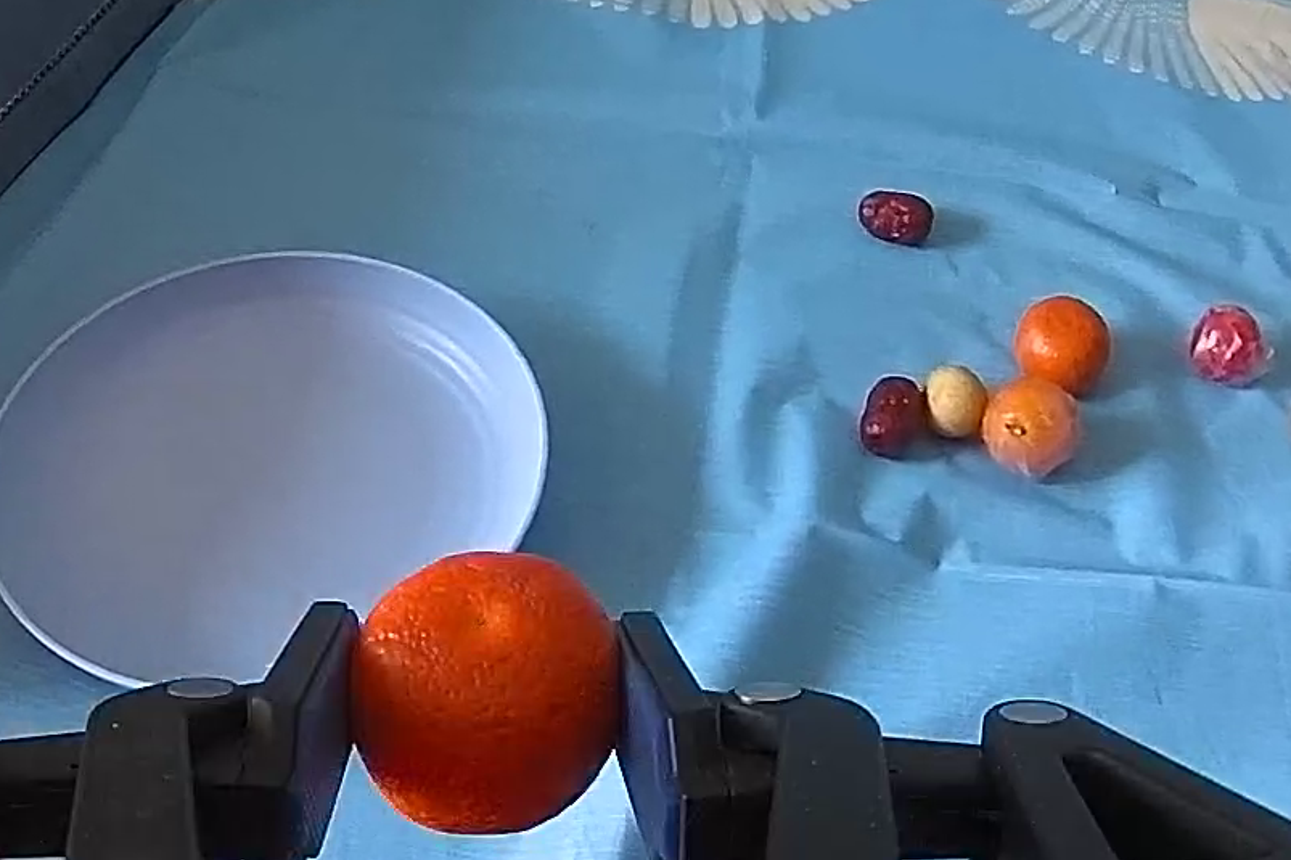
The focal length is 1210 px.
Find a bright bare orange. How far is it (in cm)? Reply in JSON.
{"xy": [483, 659], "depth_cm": 12.3}
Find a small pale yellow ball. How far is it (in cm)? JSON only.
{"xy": [957, 399], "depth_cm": 40.4}
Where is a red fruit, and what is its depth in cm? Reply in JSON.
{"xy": [894, 217], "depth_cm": 48.2}
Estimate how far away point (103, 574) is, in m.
0.381
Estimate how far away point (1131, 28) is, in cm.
59.5
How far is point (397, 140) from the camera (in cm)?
55.6
